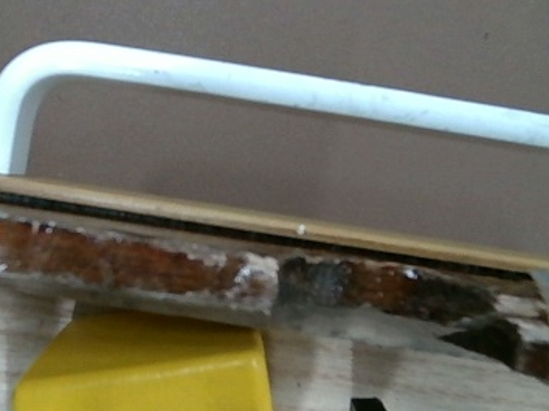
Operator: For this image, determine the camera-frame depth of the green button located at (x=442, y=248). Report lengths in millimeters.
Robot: not in view
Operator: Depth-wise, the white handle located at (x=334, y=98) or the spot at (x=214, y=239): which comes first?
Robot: spot at (x=214, y=239)
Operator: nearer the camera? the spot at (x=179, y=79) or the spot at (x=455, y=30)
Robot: spot at (x=179, y=79)
